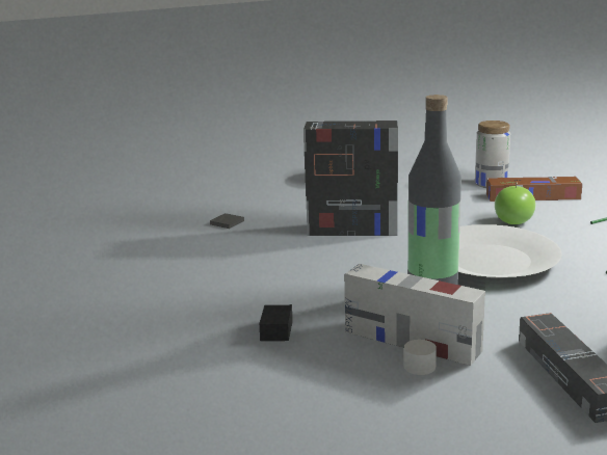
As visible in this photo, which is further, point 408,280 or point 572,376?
point 408,280

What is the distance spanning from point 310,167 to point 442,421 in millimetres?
611

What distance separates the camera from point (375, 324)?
105.8 centimetres

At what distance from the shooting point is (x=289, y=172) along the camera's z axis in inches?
70.88

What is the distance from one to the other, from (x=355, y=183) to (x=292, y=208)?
0.732 feet

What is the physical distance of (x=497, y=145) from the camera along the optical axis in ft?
5.259

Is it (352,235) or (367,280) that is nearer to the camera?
(367,280)

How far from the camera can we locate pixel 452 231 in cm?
112.9

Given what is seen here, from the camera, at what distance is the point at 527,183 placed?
155.7cm

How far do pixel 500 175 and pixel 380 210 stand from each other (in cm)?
36.2

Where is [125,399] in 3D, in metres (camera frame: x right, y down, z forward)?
(-0.214, 0.207, 0.962)

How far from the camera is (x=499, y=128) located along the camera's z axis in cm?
159.3

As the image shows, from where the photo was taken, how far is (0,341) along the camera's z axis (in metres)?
1.112

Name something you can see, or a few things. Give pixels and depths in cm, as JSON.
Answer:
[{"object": "bottle", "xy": [434, 202], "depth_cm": 110.6}, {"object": "box", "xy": [351, 178], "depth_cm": 138.6}, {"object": "plate", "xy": [504, 251], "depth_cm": 132.0}]

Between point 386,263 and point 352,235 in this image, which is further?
point 352,235

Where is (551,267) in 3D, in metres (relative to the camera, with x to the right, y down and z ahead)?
(0.384, 0.062, 1.210)

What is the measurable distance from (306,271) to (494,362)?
1.266 ft

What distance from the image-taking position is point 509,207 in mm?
1411
